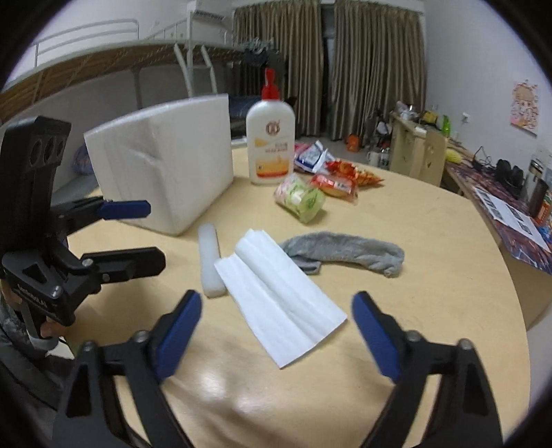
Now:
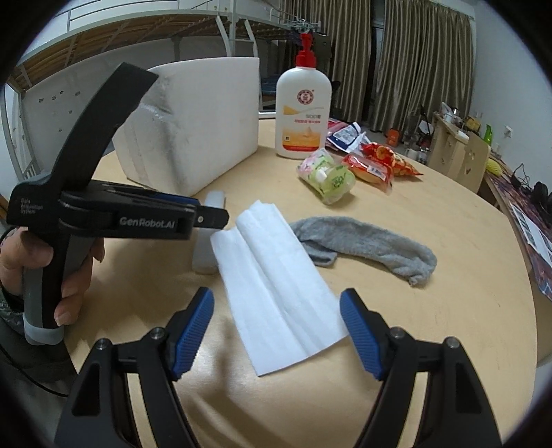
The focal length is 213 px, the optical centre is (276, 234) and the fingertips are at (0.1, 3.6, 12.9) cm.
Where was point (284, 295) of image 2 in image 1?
[288, 301]
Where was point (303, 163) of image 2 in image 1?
[278, 190]
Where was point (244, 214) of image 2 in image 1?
[241, 242]
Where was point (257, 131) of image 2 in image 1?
[231, 163]
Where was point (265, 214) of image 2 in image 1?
[258, 239]
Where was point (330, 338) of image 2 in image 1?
[330, 326]
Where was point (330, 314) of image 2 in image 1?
[326, 308]
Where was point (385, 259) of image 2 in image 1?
[360, 259]
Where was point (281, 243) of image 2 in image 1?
[276, 261]
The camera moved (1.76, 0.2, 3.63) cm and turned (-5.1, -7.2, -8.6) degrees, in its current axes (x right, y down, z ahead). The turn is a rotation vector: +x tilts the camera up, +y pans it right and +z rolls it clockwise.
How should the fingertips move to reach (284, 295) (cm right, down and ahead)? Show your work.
In image 1: (288, 301)
Lens distortion: small
With the camera's turn undone = (288, 301) rotated by (5.1, 7.2, 8.6) degrees = (306, 284)
Shift in x = 306 - 284 = 22 px
Pixels from centre = 306 - 276 = 30 px
Depth = (focal length * move right - pixels from centre * move ahead) / shift = (213 * 1.76 - 30 * 3.63) / 22 = (374.88 - 108.9) / 22 = 265.98 / 22 = 12.1 cm
Right of the camera = (x - centre x) * depth / focal length = (284 - 276) * 12.1 / 213 = 0.5 cm
Down from the camera = (y - centre y) * depth / focal length = (295 - 234) * 12.1 / 213 = 3.5 cm
Offset = (right, down, depth) - fingertips = (0.5, 3.5, 12.1) - (0.1, 3.6, 12.9) = (0.4, -0.1, -0.8) cm
If I closed now, would that point be between the fingertips? yes
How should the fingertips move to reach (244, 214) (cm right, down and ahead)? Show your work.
In image 1: (241, 242)
Lens distortion: small
With the camera's turn undone = (241, 242) rotated by (5.1, 7.2, 8.6) degrees = (269, 220)
Shift in x = 269 - 244 = 25 px
Pixels from centre = 269 - 276 = -7 px
Depth = (focal length * move right - pixels from centre * move ahead) / shift = (213 * 1.76 - (-7) * 3.63) / 25 = (374.88 - (-25.41)) / 25 = 400.29 / 25 = 16.0 cm
Right of the camera = (x - centre x) * depth / focal length = (244 - 276) * 16.0 / 213 = -2.4 cm
Down from the camera = (y - centre y) * depth / focal length = (214 - 234) * 16.0 / 213 = -1.5 cm
Offset = (right, down, depth) - fingertips = (-2.4, -1.5, 16.0) - (0.1, 3.6, 12.9) = (-2.5, -5.1, 3.1) cm
If I closed now, would that point be between the fingertips? no
